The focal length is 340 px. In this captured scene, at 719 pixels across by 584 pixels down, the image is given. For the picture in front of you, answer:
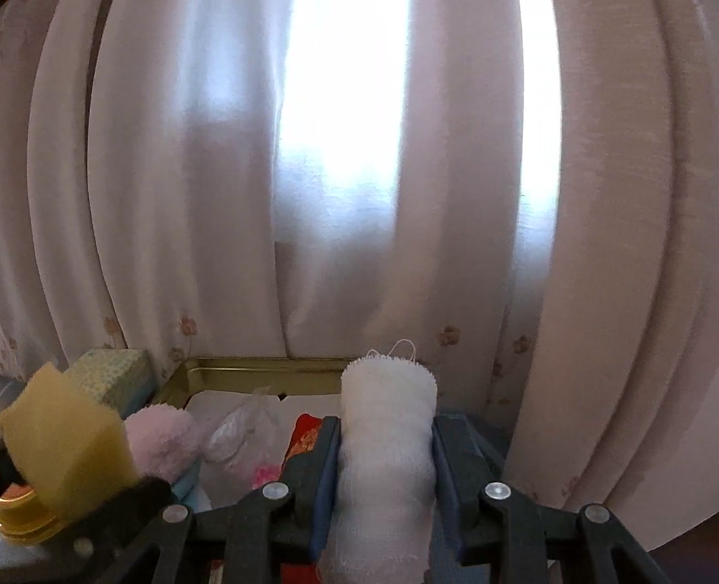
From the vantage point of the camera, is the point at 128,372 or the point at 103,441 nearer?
the point at 103,441

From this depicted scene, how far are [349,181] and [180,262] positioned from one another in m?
0.157

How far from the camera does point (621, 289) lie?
132 millimetres

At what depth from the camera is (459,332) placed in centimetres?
27.5

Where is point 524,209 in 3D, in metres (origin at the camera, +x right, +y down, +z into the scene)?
(0.126, -0.068, 0.237)

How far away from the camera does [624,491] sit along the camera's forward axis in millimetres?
218

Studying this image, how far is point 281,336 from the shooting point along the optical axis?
0.981 ft

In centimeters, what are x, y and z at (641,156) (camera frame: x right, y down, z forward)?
(13.0, -7.1, 11.0)

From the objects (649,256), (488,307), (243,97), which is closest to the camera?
(649,256)

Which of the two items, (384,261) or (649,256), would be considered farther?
(384,261)

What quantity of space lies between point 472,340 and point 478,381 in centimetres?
4.7

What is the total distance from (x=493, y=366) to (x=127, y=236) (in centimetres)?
36.3

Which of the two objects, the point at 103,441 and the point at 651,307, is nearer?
the point at 103,441

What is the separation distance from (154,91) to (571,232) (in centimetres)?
31.3

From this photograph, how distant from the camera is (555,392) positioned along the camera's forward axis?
0.171m

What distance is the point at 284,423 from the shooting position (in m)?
0.287

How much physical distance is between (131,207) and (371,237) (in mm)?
218

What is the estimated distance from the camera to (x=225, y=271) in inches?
10.52

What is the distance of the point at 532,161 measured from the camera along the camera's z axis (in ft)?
0.721

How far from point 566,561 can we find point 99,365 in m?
0.402

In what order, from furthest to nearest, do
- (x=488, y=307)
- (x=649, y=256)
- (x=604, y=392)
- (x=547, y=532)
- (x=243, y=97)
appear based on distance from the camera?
(x=488, y=307) → (x=243, y=97) → (x=604, y=392) → (x=649, y=256) → (x=547, y=532)

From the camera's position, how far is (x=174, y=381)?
0.277 meters

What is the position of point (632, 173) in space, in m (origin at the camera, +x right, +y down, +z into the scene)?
(0.127, -0.063, 0.116)
